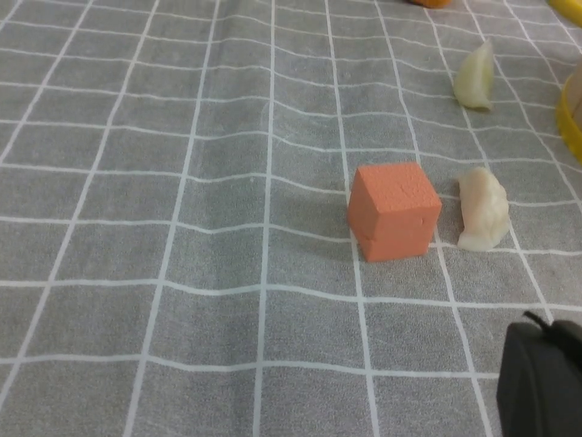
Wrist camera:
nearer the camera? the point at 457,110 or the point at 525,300 The point at 525,300.
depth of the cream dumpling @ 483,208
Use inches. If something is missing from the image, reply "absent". 12.2 inches.
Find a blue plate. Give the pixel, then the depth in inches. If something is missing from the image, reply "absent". absent
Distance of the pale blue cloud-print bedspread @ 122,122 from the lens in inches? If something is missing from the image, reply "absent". absent
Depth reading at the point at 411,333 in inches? 10.2 inches.
